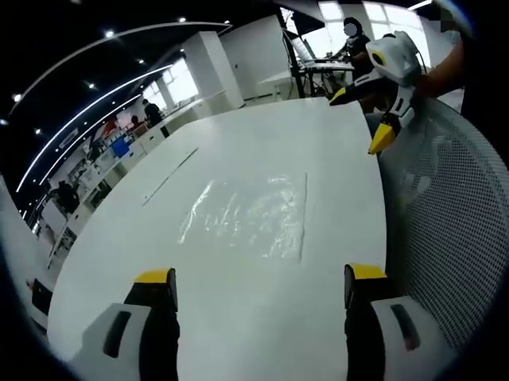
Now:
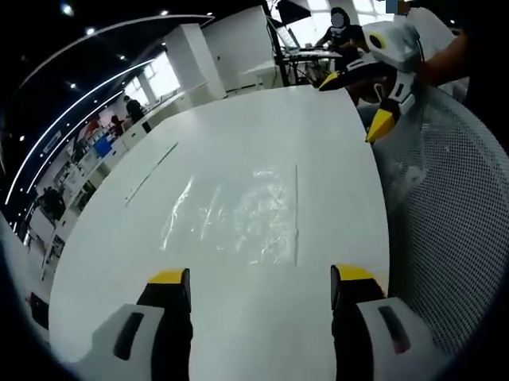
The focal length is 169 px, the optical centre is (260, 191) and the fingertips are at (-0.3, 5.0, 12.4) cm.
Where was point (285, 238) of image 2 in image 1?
[292, 236]
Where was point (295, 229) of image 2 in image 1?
[302, 229]
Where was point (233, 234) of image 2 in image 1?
[246, 232]
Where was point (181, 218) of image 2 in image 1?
[199, 217]
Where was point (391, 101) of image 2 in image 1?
[392, 116]
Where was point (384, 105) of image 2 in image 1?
[385, 119]
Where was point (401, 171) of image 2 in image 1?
[402, 180]
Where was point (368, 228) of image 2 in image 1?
[368, 231]
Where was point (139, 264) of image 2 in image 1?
[152, 258]
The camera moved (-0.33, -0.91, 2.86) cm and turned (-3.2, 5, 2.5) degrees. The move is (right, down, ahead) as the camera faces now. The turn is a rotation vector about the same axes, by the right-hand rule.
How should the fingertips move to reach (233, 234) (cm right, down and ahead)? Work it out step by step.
Same point in image 1: (246, 232)
Lens distortion: small
With the camera's turn undone = (246, 232) rotated by (3.2, -5, -2.5) degrees = (233, 223)
Shift in y = 223 − 234 = -11 px
Pixels from centre = 223 − 191 = 32 px
Depth = (focal length × move down − pixels from centre × move ahead) / shift = (169 × (-0.91) − 32 × 2.86) / (-11) = (-153.79 − 91.52) / (-11) = -245.31 / (-11) = 22.3 cm
Right of the camera ≈ -3.6 cm
Down from the camera ≈ 5.9 cm
From the fingertips = (right, down, depth) − fingertips = (-3.6, 5.9, 22.3) − (-0.3, 5.0, 12.4) = (-3.3, 0.9, 9.9) cm
If I closed now, would that point be between the fingertips? no
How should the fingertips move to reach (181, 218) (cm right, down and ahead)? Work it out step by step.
Same point in image 1: (199, 217)
Lens distortion: small
With the camera's turn undone = (199, 217) rotated by (3.2, -5, -2.5) degrees = (183, 211)
Shift in y = 211 − 218 = -7 px, too small to triangulate
Depth by eye ≈ 27.3 cm
Right of the camera ≈ -13.8 cm
Down from the camera ≈ 4.8 cm
From the fingertips = (right, down, depth) − fingertips = (-13.8, 4.8, 27.3) − (-0.3, 5.0, 12.4) = (-13.5, -0.2, 14.9) cm
If I closed now, would that point be between the fingertips? no
